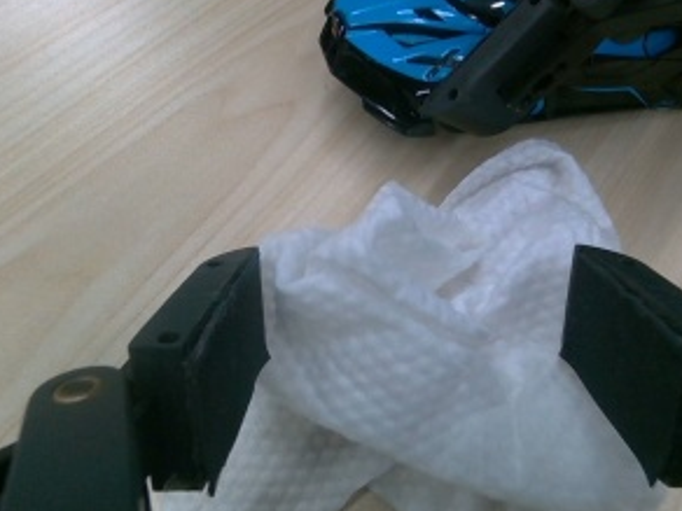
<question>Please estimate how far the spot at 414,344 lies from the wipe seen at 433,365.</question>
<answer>About 0.5cm.</answer>
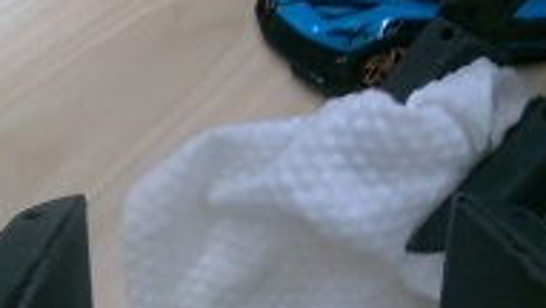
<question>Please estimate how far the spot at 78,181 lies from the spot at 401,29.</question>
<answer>About 10.6cm.</answer>
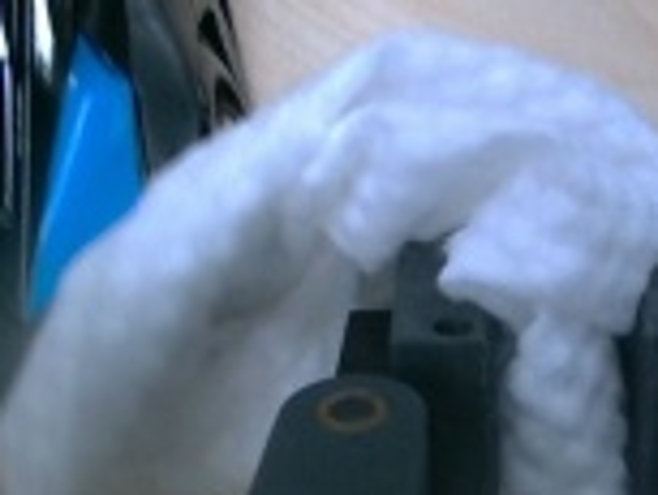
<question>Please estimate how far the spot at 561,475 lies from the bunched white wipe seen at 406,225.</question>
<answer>About 2.1cm.</answer>
